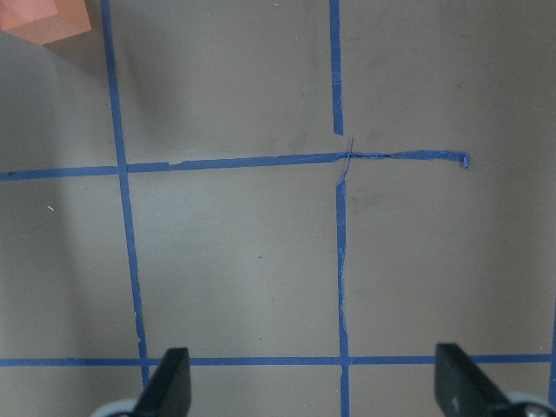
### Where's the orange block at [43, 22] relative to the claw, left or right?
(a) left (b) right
(a) left

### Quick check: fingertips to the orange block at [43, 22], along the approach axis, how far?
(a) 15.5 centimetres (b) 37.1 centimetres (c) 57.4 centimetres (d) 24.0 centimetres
(d) 24.0 centimetres

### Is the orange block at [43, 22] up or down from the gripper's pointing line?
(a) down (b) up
(b) up

